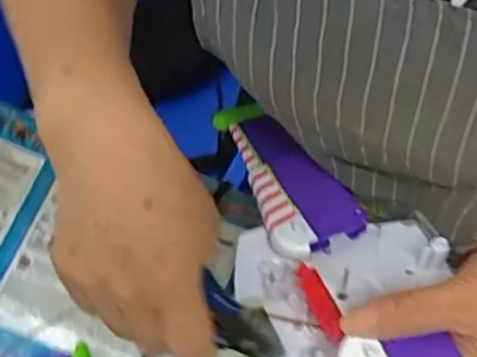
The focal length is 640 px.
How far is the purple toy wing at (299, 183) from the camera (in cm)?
36.8
